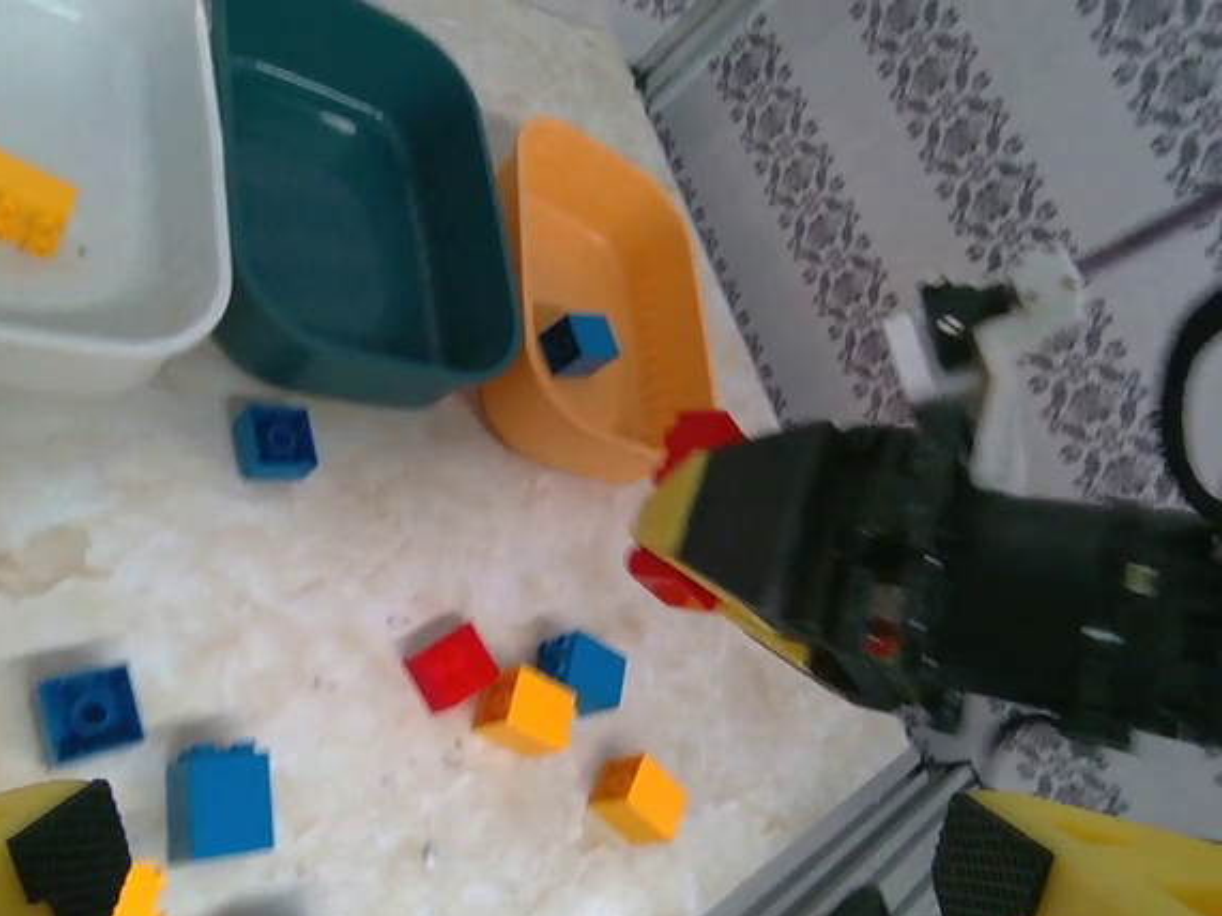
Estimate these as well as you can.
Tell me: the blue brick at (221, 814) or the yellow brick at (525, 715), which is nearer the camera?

It looks like the blue brick is nearer.

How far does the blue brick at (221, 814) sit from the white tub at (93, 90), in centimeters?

They're about 36.2 cm apart.

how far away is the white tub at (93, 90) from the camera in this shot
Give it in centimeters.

42.3 cm, roughly.

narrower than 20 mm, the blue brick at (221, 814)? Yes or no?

no

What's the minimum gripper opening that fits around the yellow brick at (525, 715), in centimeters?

4.9 cm

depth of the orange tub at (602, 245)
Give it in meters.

Looks like 0.653 m.

